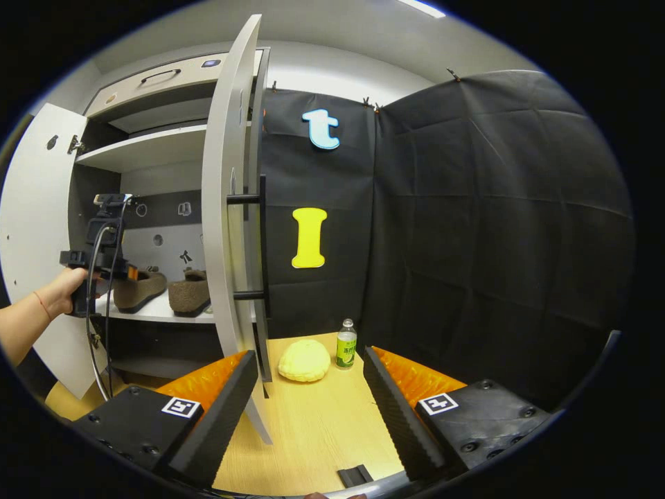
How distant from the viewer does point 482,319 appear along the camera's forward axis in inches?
26.34

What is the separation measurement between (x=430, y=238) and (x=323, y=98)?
1.049m

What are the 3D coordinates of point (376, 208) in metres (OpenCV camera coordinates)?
(0.247, -0.254, 1.203)

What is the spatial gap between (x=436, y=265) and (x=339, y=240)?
52.6cm

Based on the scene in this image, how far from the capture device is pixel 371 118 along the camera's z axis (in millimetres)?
1146

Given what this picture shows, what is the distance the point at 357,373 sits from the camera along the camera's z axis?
655 millimetres

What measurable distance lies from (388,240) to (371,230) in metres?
0.142

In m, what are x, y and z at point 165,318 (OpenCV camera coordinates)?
(-0.354, 0.168, 0.355)

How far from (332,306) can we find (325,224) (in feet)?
1.730

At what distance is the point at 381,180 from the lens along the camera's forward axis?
115.4 centimetres

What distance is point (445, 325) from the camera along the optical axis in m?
0.830

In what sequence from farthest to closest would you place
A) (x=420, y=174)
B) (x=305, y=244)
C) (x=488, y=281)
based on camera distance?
(x=305, y=244) → (x=420, y=174) → (x=488, y=281)

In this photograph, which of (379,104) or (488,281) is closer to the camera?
(488,281)

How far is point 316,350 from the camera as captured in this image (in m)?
0.681

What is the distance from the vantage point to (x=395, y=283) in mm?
1115

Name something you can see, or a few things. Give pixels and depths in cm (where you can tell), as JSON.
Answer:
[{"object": "small green bottle", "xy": [346, 344], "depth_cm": 67.3}, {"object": "black bar handle", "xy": [262, 235]}, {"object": "wooden floor", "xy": [313, 430]}]

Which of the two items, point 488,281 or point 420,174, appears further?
point 420,174

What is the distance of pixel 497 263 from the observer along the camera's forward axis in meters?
0.632
